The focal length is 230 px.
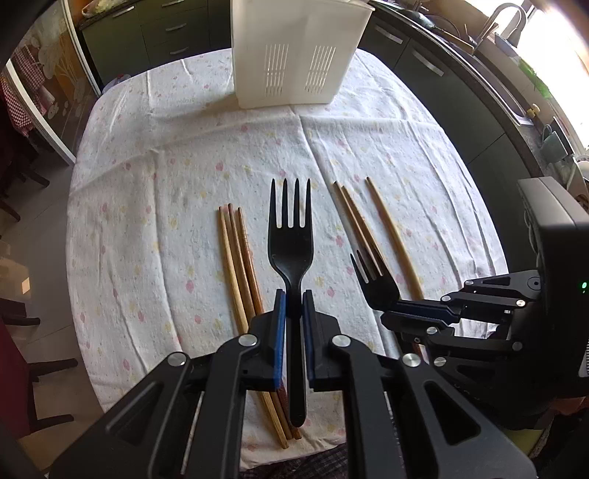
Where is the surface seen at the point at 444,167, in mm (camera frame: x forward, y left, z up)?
(276, -231, 114)

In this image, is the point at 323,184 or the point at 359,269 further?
the point at 323,184

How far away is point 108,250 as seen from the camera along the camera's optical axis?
0.18m

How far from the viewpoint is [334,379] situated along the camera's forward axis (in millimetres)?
66

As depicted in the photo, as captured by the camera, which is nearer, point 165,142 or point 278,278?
point 278,278

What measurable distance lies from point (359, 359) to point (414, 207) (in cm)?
23.0

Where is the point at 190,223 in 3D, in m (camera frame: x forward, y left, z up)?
(0.200, 0.097, 0.017)

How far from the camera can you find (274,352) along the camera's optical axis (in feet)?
0.25

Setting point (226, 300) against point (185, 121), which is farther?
point (185, 121)

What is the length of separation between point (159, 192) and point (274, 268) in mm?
165

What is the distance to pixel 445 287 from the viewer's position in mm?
219

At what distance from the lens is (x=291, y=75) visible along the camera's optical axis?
0.21 metres

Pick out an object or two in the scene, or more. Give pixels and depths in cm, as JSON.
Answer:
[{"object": "basket", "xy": [294, 55], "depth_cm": 18.4}]

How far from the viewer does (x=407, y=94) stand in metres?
0.33

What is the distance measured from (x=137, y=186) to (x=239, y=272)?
0.503ft

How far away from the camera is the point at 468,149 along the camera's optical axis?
464 mm

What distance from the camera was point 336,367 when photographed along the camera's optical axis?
0.07 meters

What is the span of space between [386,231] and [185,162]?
23.1cm
